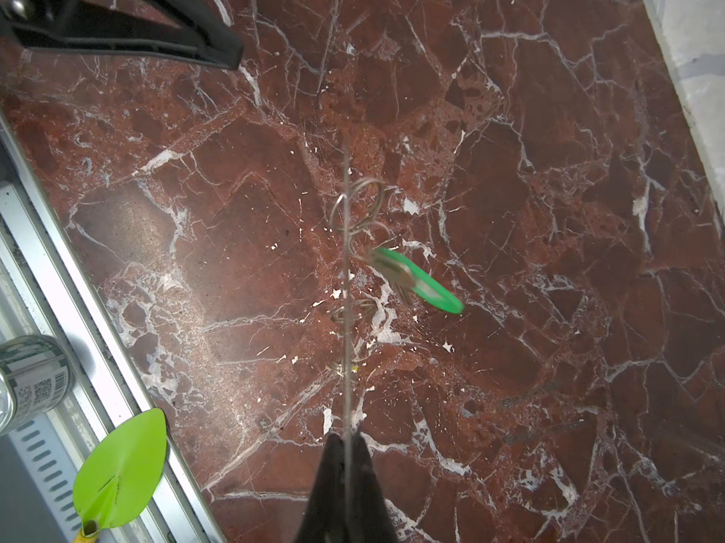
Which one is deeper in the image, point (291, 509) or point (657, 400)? point (657, 400)
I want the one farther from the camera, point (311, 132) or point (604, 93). point (604, 93)
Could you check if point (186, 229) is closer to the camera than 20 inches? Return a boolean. True
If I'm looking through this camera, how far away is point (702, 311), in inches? 16.7
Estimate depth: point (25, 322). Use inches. 11.0
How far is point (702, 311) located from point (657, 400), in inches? 4.8
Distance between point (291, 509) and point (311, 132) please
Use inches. 15.3
